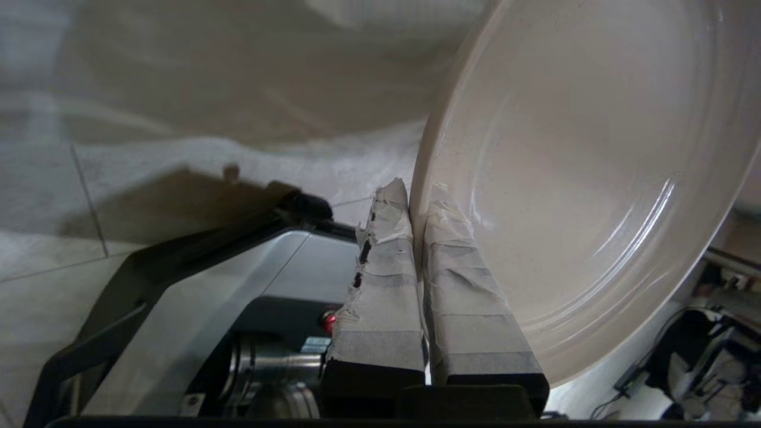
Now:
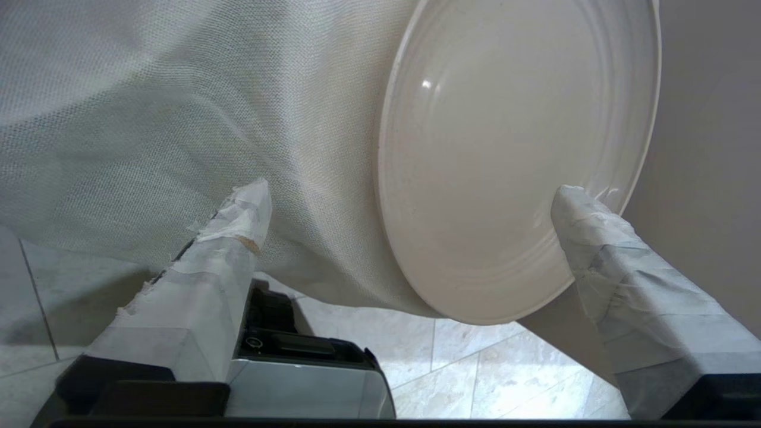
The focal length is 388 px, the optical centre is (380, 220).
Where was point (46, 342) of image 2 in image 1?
[95, 236]
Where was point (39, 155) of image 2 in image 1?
out of view
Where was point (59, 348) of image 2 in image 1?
[108, 243]
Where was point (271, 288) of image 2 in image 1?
[305, 193]
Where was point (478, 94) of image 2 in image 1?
out of view
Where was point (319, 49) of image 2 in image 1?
out of view
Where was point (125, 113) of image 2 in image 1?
out of view
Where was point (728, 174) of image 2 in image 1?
out of view
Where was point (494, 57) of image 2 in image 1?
out of view
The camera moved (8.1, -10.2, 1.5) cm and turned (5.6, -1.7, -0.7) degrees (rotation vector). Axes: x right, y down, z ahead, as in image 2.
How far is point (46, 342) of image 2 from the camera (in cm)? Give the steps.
Same point in image 1: (95, 236)
Lens distortion: small
With the camera's turn undone = (95, 236) rotated by (-5.6, 1.7, 0.7) degrees = (110, 270)
Disparity in y = 270 - 342 = -72 px
Pixels from centre = 270 - 220 = 50 px
Depth = (focal length * move down - pixels from centre * move ahead) / disparity = (388 * (-10.2) - 50 * 1.5) / (-72) = (-3957.6 - 75) / (-72) = -4032.6 / (-72) = 56.0 cm
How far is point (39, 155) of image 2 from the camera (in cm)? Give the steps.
Same point in image 1: out of view, so can't triangulate
Estimated depth ~ 11.3 cm
